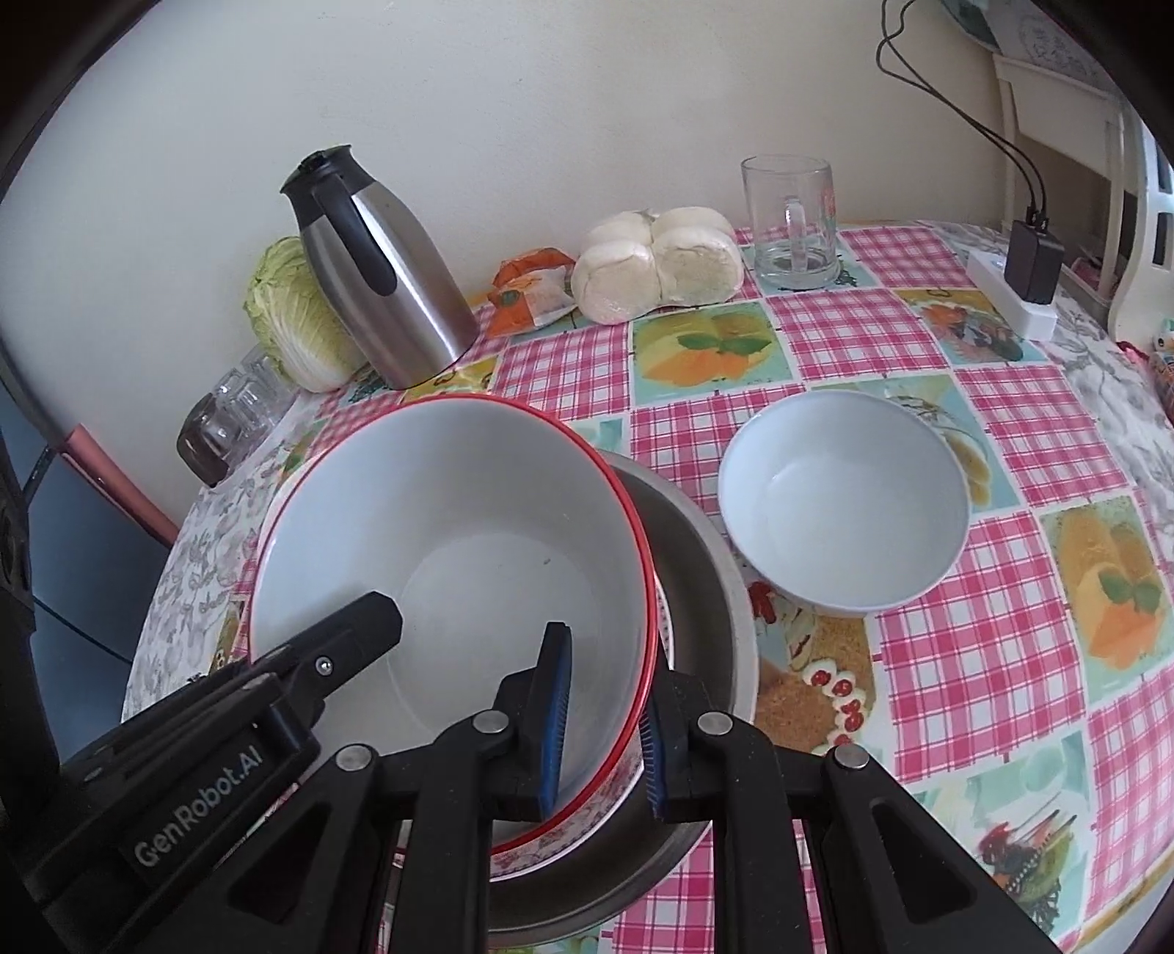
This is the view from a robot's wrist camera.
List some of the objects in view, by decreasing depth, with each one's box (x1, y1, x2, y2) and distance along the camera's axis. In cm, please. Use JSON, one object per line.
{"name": "green cabbage", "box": [244, 236, 365, 393], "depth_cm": 38.1}
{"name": "orange plastic food packet", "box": [486, 248, 575, 338], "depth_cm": 38.0}
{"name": "clear glass mug", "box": [741, 155, 840, 290], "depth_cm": 25.6}
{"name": "plain white bowl", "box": [718, 389, 970, 616], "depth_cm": 18.8}
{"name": "large metal basin", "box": [488, 454, 757, 947], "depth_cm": 15.1}

